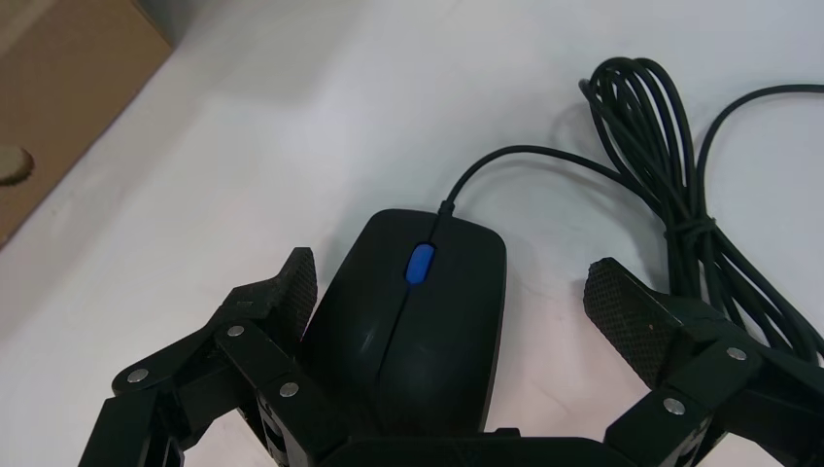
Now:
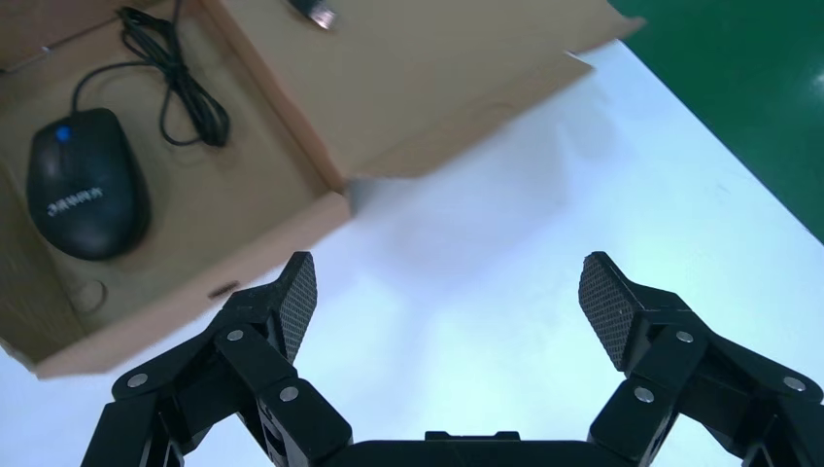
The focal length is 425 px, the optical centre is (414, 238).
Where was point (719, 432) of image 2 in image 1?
on the gripper
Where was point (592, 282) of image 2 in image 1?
on the gripper
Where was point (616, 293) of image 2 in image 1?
on the gripper
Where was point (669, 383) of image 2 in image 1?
on the gripper
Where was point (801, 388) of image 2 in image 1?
on the gripper
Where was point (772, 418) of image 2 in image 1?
on the gripper
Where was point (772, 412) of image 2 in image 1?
on the gripper
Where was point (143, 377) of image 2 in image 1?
on the gripper
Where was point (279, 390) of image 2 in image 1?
on the gripper
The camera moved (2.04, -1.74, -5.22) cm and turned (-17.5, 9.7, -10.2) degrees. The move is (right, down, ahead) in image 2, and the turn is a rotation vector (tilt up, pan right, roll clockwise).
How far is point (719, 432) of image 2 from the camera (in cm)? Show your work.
Match in image 1: it moves with the camera, so can't triangulate
Estimated depth ≈ 9.6 cm
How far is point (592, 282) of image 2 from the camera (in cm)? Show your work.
Match in image 1: it moves with the camera, so can't triangulate
Estimated depth ≈ 13.9 cm
